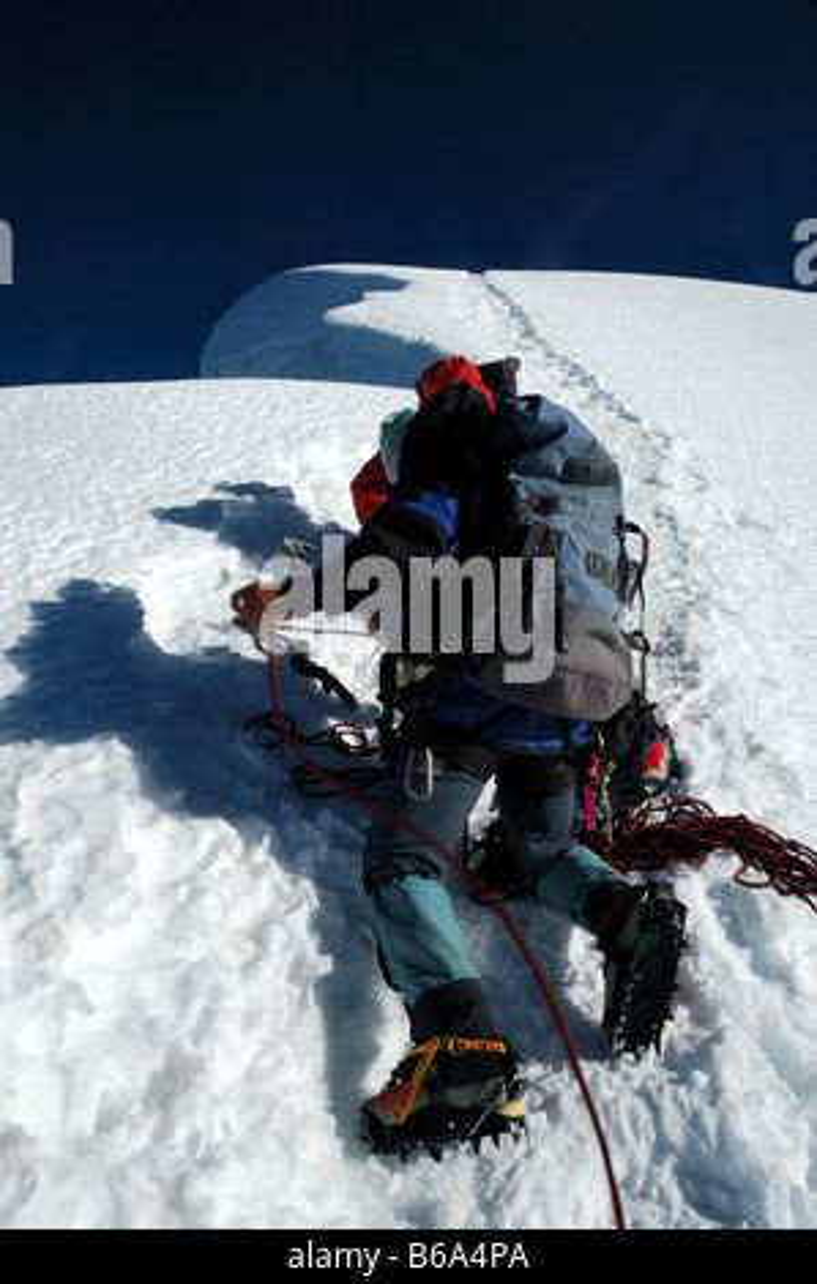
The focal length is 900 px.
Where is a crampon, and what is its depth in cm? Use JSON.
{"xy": [643, 973], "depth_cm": 160.8}
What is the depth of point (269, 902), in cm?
182.9
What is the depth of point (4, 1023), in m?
1.428
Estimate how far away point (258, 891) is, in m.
1.839
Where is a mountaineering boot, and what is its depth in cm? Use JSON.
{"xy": [449, 1080], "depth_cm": 144.2}
